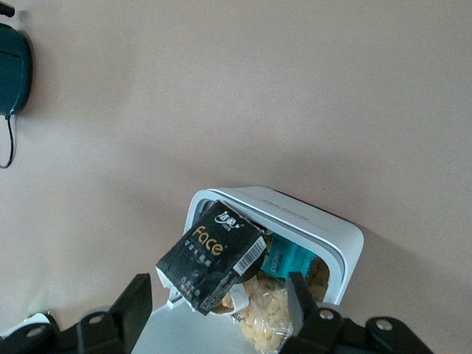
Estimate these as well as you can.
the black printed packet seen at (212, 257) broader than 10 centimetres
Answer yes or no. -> No
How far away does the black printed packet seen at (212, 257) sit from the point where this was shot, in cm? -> About 20.3 centimetres
